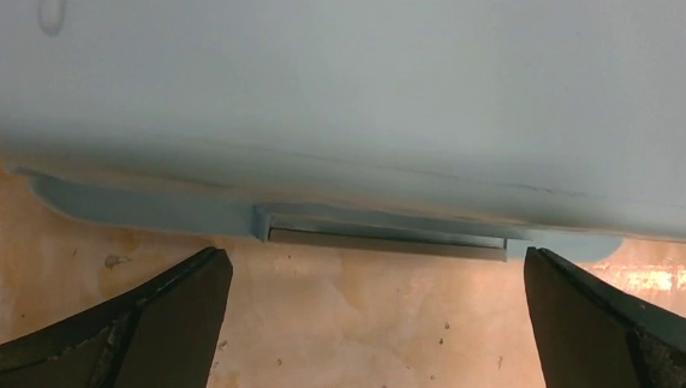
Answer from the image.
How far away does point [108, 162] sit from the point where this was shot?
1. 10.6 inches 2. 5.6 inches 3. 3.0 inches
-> 3. 3.0 inches
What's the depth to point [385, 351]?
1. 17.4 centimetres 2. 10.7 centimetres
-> 1. 17.4 centimetres
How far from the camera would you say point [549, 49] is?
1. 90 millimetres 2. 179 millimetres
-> 1. 90 millimetres
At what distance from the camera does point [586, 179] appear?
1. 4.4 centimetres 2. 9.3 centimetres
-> 2. 9.3 centimetres
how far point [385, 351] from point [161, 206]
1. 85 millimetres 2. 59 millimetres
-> 1. 85 millimetres
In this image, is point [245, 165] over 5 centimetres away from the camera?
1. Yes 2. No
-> 1. Yes
